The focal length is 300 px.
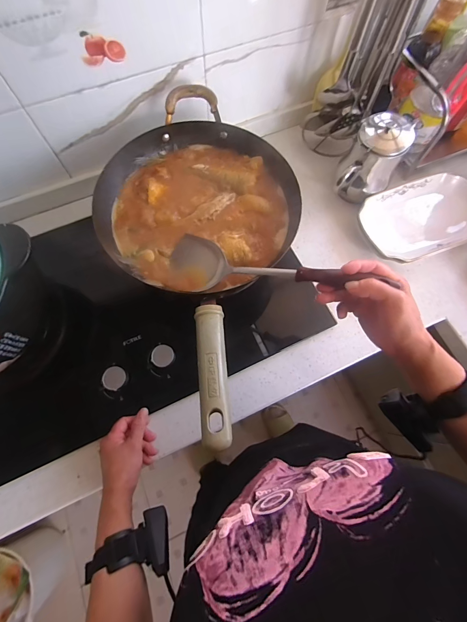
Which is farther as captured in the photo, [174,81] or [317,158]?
[317,158]

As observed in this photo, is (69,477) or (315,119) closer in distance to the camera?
(69,477)

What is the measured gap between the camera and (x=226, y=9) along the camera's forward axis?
17.74 inches

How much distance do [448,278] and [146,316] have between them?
68.8 centimetres

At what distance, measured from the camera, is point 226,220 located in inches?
19.98

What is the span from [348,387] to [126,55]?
1.292 m

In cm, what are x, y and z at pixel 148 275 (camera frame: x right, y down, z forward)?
(-13.9, -6.0, 47.6)

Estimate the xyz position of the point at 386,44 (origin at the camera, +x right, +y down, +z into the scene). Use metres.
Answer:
(0.261, -0.459, 0.476)

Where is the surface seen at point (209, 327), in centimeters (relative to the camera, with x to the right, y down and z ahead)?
(-3.2, 1.9, 38.8)

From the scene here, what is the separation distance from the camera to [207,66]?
20.49 inches

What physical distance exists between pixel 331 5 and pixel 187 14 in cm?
32.2

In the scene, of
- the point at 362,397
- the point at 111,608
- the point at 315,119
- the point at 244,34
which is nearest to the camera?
the point at 111,608

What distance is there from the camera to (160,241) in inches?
19.48

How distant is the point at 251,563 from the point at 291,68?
0.809 metres

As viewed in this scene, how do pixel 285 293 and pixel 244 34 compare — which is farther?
pixel 285 293

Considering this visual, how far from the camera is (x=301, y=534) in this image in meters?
0.240

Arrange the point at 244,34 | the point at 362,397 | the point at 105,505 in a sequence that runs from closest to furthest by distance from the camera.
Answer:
the point at 105,505, the point at 244,34, the point at 362,397

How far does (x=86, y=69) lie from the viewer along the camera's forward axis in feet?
1.458

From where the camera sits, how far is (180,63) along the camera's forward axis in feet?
1.636

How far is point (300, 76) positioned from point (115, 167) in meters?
0.471

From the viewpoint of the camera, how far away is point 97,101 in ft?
1.627

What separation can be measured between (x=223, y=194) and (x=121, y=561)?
1.781ft

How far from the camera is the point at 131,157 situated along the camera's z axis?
512 mm
